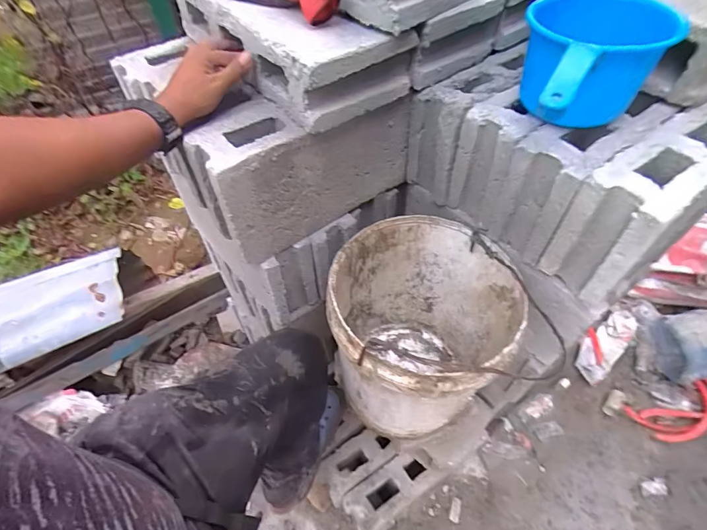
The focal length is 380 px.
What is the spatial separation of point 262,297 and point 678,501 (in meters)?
1.44

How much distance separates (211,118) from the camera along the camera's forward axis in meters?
0.53

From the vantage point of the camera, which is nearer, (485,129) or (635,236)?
(635,236)

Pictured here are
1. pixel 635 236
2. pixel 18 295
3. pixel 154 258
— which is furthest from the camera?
pixel 154 258

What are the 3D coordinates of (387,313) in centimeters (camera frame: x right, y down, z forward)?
(8.1, 11.4, 89.9)

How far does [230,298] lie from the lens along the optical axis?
1.24 m

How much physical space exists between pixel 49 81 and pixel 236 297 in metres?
1.04

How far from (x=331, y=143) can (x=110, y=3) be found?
133.3 cm

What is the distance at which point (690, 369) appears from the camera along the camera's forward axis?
1.29m

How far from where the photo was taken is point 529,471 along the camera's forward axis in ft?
4.17

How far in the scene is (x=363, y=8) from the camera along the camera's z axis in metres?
0.47

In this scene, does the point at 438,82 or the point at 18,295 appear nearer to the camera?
the point at 438,82

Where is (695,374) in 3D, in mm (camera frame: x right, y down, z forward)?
(1154, 370, 1294)

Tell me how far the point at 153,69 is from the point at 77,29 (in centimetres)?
107.8

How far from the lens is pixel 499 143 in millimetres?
529

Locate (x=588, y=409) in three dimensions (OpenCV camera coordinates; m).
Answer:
(0.849, 0.523, 1.386)

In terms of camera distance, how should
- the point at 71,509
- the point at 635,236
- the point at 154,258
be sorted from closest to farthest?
the point at 71,509
the point at 635,236
the point at 154,258

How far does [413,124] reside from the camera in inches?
25.00

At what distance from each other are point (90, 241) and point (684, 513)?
221.6 cm

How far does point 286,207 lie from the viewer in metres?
0.58

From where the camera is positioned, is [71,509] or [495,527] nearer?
[71,509]

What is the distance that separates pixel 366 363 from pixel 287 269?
23.2cm

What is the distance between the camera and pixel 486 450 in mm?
1292
